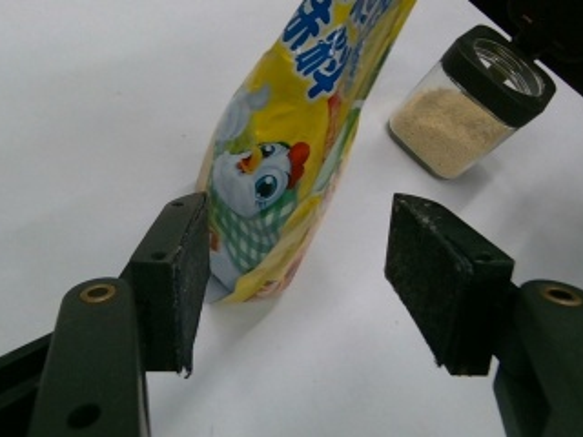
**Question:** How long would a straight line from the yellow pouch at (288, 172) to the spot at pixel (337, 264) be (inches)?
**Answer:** I get 4.5 inches.

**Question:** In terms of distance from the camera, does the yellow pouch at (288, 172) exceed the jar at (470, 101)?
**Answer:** no

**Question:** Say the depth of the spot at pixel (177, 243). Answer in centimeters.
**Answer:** Depth: 8.0 centimeters.

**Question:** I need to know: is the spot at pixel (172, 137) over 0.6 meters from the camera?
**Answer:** no

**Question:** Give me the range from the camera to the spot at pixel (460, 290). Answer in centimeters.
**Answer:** It's roughly 7.9 centimeters from the lens.

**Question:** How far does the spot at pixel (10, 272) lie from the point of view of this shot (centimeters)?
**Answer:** It's 16.5 centimeters away.

